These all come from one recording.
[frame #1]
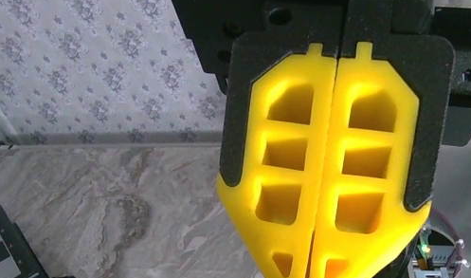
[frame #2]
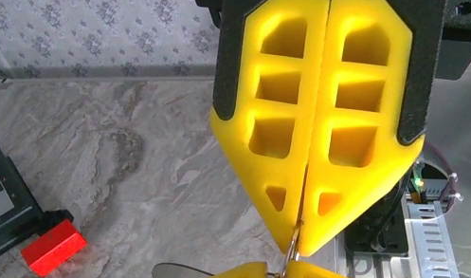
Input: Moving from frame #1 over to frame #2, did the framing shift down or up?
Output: down
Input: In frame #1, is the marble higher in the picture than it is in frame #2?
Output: no
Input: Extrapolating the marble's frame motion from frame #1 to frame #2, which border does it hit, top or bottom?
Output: top
